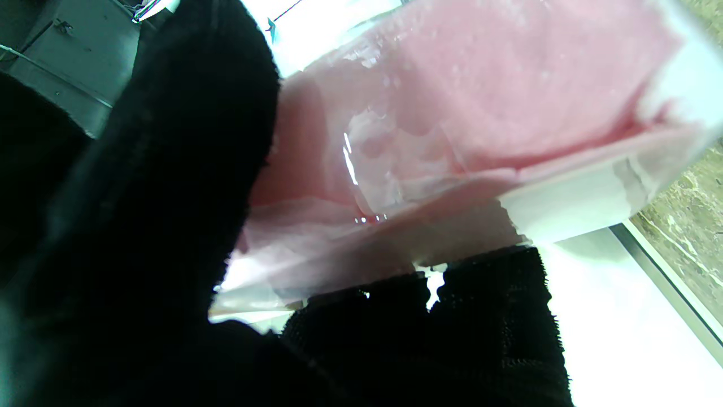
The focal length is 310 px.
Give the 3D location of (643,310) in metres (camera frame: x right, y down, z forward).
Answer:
(0.386, 0.142, 0.424)

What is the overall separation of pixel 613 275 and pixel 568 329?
10.7 cm

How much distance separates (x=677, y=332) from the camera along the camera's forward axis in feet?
1.302

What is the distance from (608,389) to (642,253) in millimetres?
193

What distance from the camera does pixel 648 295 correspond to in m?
0.428

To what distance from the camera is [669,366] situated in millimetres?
386

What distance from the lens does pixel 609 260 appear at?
1.534 feet

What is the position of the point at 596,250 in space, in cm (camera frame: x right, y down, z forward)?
(36.1, 6.6, 48.1)

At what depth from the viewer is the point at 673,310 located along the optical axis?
0.409 meters

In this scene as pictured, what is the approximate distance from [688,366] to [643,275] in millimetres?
119

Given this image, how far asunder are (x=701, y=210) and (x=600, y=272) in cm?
23.2

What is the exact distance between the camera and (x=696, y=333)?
38.6 centimetres

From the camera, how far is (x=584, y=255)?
48.6cm

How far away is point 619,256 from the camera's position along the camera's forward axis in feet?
1.519

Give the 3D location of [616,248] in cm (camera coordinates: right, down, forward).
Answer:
(38.4, 6.1, 46.9)

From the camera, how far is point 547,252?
51.5cm
